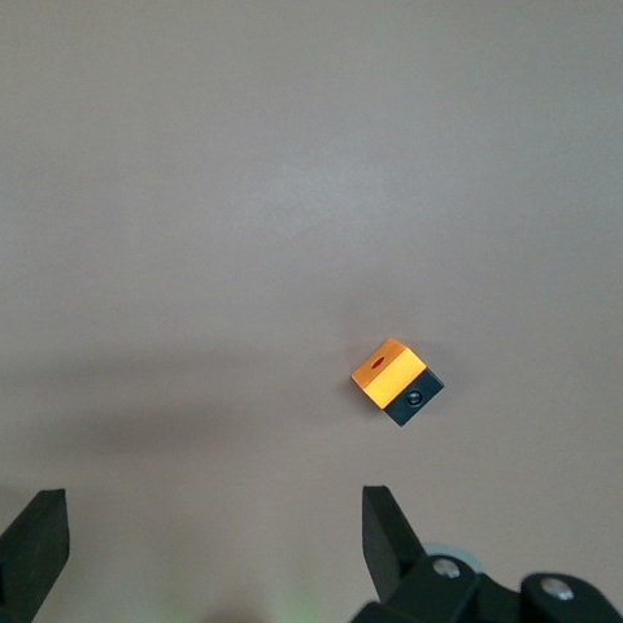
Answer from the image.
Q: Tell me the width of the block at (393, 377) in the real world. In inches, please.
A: About 3.3 in across.
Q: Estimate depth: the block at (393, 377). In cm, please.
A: The camera is 57.5 cm from the block at (393, 377).
